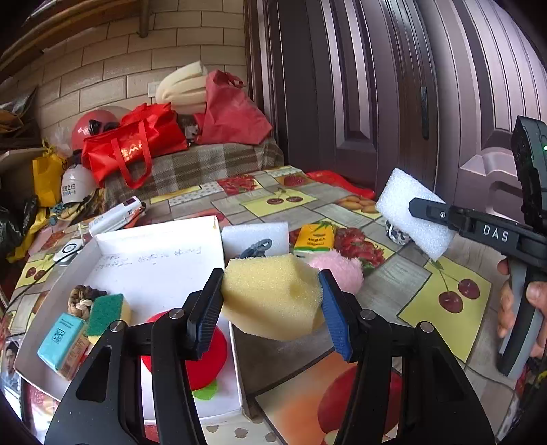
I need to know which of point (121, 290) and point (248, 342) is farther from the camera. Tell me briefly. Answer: point (121, 290)
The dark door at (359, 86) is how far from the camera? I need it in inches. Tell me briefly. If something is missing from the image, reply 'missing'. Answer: 24.9 inches.
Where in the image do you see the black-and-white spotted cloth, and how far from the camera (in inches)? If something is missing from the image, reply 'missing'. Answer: missing
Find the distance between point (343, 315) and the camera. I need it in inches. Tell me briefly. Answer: The depth is 3.0 inches.
